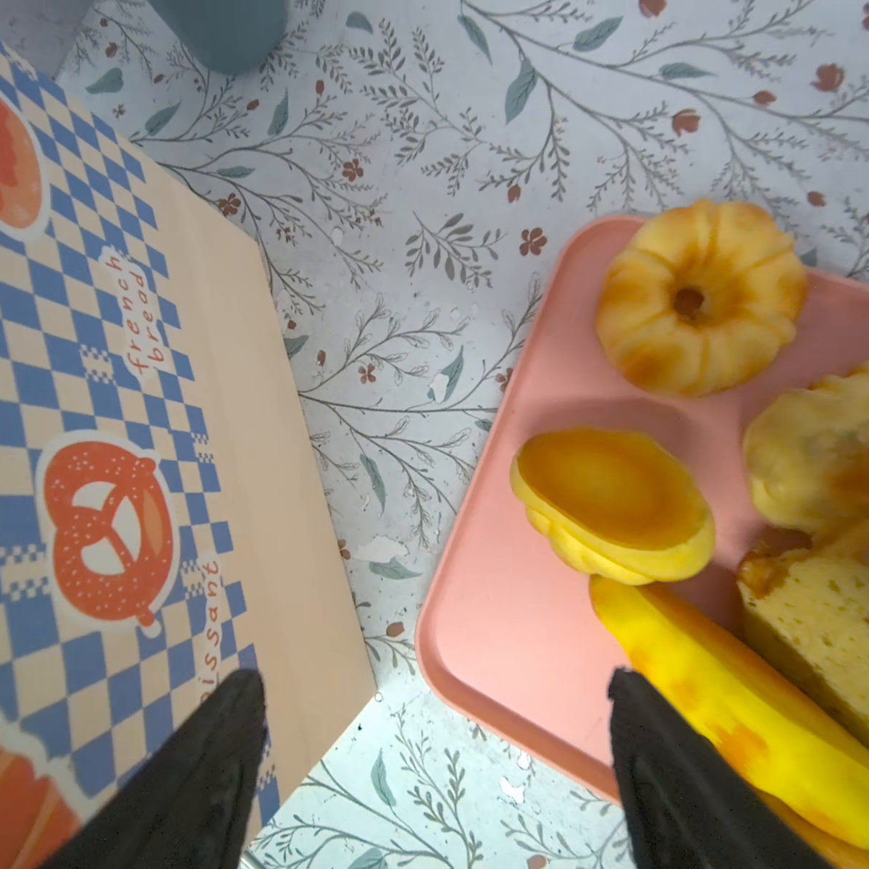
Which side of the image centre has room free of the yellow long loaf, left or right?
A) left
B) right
A) left
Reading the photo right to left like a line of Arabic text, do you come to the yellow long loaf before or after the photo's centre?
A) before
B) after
A) before
